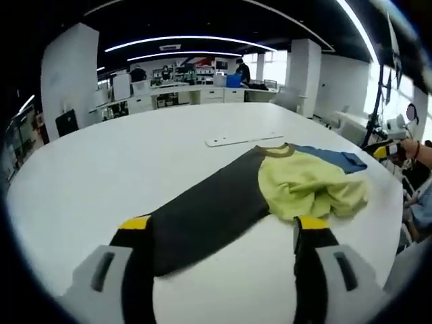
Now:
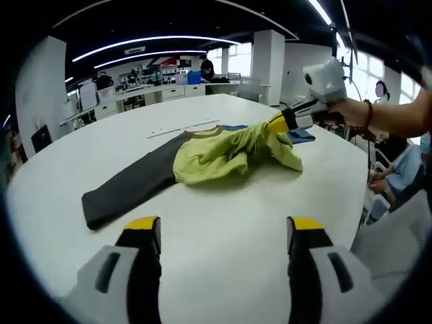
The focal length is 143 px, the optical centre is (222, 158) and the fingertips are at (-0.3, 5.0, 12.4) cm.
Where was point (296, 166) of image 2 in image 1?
[364, 199]
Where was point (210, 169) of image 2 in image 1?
[305, 201]
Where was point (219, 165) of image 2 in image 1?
[313, 198]
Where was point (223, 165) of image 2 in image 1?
[315, 198]
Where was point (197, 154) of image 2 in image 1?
[287, 181]
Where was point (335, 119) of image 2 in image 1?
[399, 154]
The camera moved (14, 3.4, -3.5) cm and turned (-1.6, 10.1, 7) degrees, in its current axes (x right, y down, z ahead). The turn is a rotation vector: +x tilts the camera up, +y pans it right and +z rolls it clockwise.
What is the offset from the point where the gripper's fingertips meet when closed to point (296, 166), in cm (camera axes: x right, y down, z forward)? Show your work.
Match in image 1: (364, 199)
Lens distortion: too large to triangulate
Depth ≈ 29.1 cm
Right of the camera ≈ 16.8 cm
Down from the camera ≈ 1.8 cm
Offset = (right, down, depth) − fingertips = (16.8, 1.8, 29.1) − (-0.3, 5.0, 12.4) = (17.1, -3.2, 16.7) cm
Between the fingers? no
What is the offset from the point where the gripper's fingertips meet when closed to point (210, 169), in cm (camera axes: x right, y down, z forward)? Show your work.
Match in image 1: (305, 201)
Lens distortion: too large to triangulate
Depth ≈ 27.6 cm
Right of the camera = (x − centre x) × depth ÷ focal length = (210 − 222) × 27.6 ÷ 143 = -2.3 cm
Down from the camera = (y − centre y) × depth ÷ focal length = (169 − 158) × 27.6 ÷ 143 = 2.1 cm
Offset = (right, down, depth) − fingertips = (-2.3, 2.1, 27.6) − (-0.3, 5.0, 12.4) = (-2.0, -2.9, 15.2) cm
Between the fingers? no
